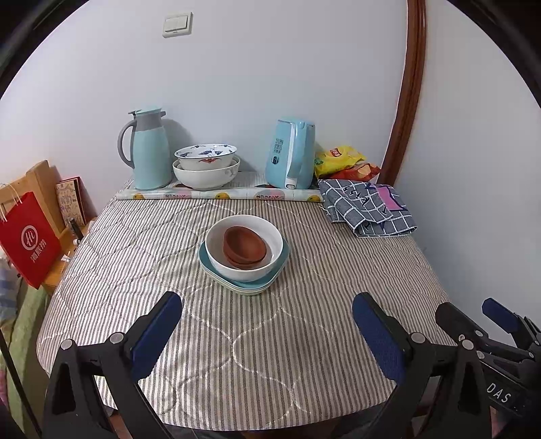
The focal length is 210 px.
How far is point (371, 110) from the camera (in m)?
0.586
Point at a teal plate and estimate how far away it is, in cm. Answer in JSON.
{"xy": [249, 288], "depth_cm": 30.4}
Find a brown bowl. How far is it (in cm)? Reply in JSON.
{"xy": [245, 249], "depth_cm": 33.7}
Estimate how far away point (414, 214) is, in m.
0.623
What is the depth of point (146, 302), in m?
0.293
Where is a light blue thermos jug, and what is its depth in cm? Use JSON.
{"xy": [149, 145], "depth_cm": 46.9}
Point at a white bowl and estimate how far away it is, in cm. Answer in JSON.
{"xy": [269, 233], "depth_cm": 35.6}
